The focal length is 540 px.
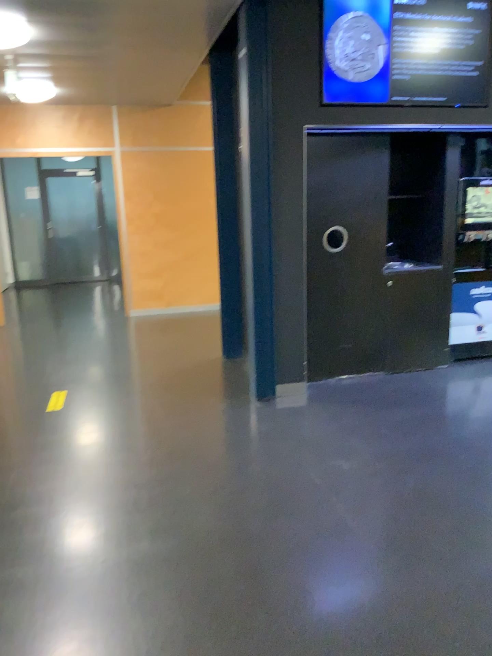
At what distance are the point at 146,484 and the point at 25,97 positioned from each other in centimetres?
352

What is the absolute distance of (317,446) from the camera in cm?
319

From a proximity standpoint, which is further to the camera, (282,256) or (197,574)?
(282,256)

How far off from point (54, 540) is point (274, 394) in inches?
76.6

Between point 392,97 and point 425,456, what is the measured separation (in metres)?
2.42

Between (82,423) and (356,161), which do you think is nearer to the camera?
(82,423)

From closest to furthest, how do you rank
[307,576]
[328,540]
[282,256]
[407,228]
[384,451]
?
1. [307,576]
2. [328,540]
3. [384,451]
4. [282,256]
5. [407,228]

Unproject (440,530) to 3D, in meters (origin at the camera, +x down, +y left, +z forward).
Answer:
(0.89, -0.83, 2.31)

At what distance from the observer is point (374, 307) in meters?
4.27

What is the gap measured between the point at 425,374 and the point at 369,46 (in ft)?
8.16

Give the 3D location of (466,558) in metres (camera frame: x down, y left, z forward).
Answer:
(0.93, -0.87, 2.13)

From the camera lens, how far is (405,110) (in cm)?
377

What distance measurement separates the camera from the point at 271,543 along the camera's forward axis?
2.28 m

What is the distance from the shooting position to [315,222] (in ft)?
13.2

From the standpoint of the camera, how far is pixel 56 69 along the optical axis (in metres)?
4.44

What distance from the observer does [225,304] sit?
3.84 m

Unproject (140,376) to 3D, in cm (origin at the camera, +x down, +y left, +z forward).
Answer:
(47, 88, 458)

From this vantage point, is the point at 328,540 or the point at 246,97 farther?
the point at 246,97

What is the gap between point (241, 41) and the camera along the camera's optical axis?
3395mm

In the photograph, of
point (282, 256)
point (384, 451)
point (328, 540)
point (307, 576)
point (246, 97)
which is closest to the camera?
point (307, 576)

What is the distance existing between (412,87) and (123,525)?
3359 millimetres

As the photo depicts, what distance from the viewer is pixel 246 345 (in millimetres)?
3824

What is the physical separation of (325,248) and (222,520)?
7.45 ft
